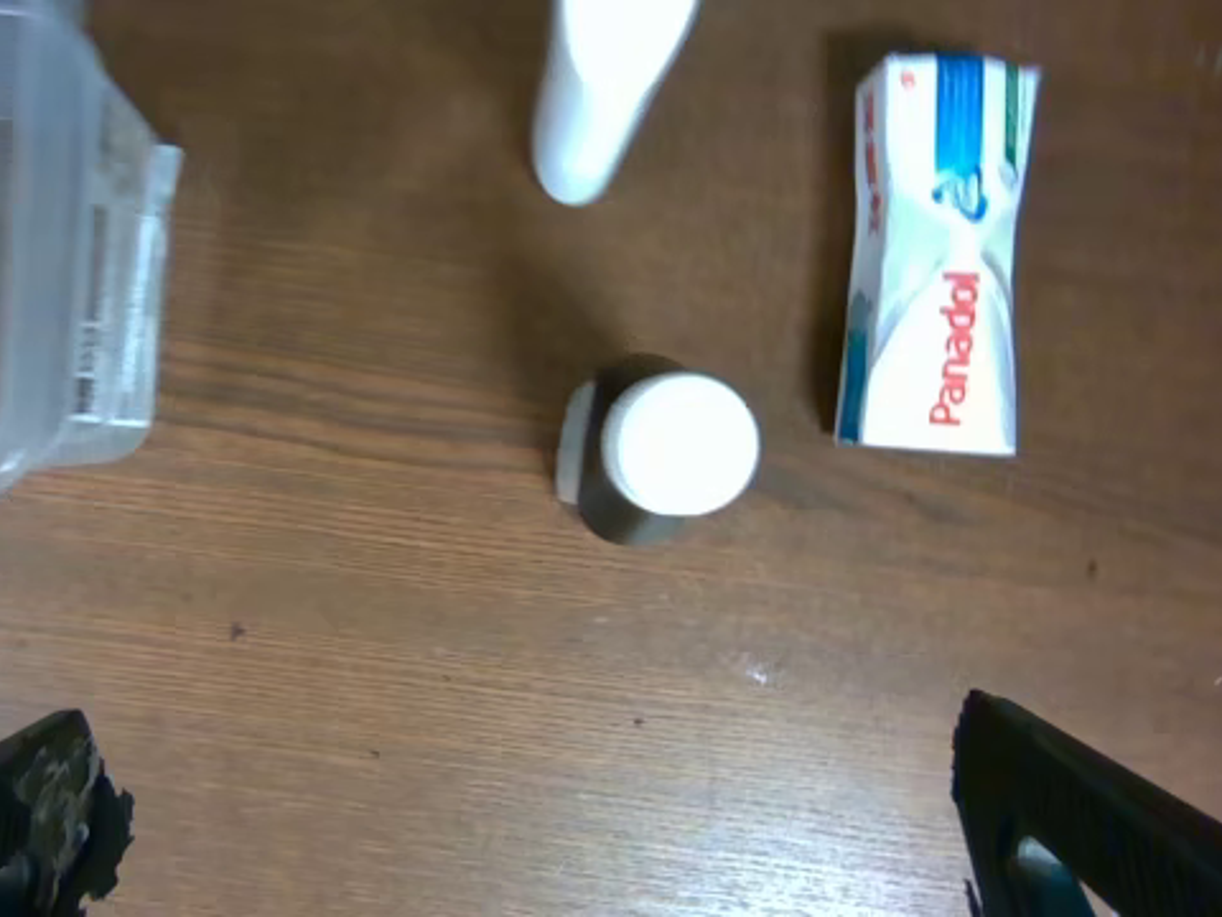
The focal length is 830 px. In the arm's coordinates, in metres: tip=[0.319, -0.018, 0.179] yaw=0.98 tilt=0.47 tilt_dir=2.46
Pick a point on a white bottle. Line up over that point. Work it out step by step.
White bottle: at (617, 36)
Spot straight below the gripper: (471, 582)
Error right in the image: about 0.032 m
Error up in the image: about 0.134 m
Image right, in the arm's axes = (cos(yaw), sin(yaw)) = (cos(0.98), sin(0.98)) = (0.557, 0.830)
Image up, in the arm's axes = (-sin(yaw), cos(yaw)) = (-0.830, 0.557)
Move = error right * image right + error up * image up = 0.032 * (0.557, 0.830) + 0.134 * (-0.830, 0.557) = (-0.093, 0.101) m
Goal = tip + move = (0.319, -0.018) + (-0.093, 0.101) = (0.226, 0.083) m
Distance to move = sqrt((-0.093)^2 + 0.101^2) = 0.137 m
Already lined up (within 0.02 m)? 0.137 >= 0.02, so no
